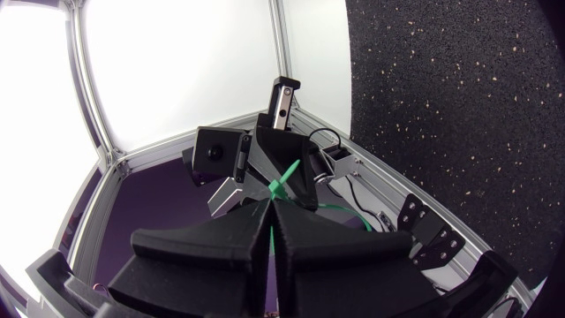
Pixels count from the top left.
Q1. Please tell me the depth of the point at (268, 82) as seen from the camera. Answer in inches.
A1. 30.1 in.

Q2. Estimate depth: the point at (434, 109). Answer in inches.
A2. 9.5 in.

Q3. How much distance separates the camera from the point at (168, 15), in inches?
A3. 20.0 in.

Q4. What's the as-the-crow-flies distance from the point at (434, 109) to the point at (168, 15), in inches?
A4. 31.0 in.

Q5. Need depth of the point at (412, 30) from the camera. Answer in inches.
A5. 8.8 in.

